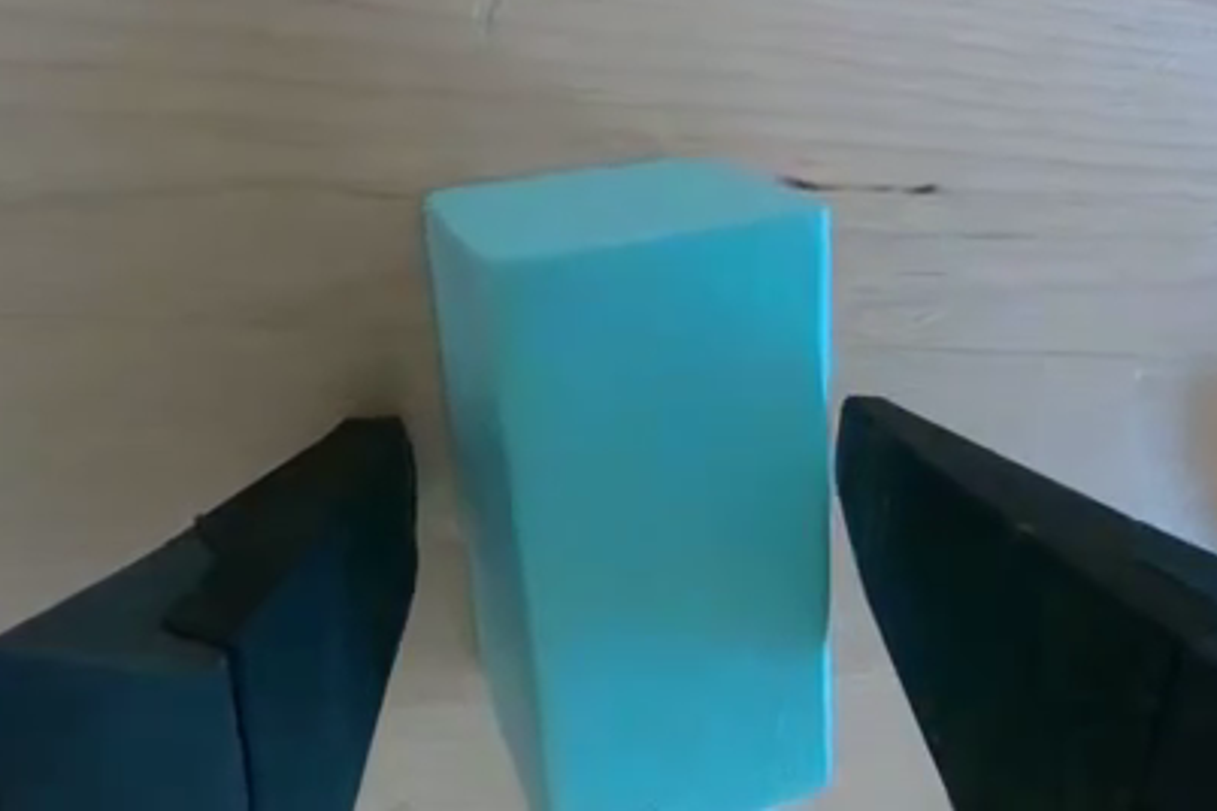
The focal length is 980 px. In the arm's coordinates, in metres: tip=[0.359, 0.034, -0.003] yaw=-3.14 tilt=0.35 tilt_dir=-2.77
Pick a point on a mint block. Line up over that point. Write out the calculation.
Mint block: pixel (637, 449)
Where the gripper would land: (610, 449)
Gap right in the image ≈ -0.007 m (as if seen from straight overhead; perspective puts the point's pixel right of the landing spot)
Gap up in the image ≈ 0.010 m
Image right, in the arm's axes = (cos(yaw), sin(yaw)) = (cos(-3.14), sin(-3.14)) = (-1.000, -0.002)
Image up, in the arm's axes = (-sin(yaw), cos(yaw)) = (0.002, -1.000)
Move = gap right · image right + gap up · image up = -0.007 · (-1.000, -0.002) + 0.010 · (0.002, -1.000) = (0.007, -0.010) m
New position = tip + move = (0.359, 0.034) + (0.007, -0.010) = (0.366, 0.024) m
Distance to move = √(0.007² + (-0.010)²) = 0.012 m
Lined up to begin with (within 0.02 m)? 0.012 < 0.02, so yes
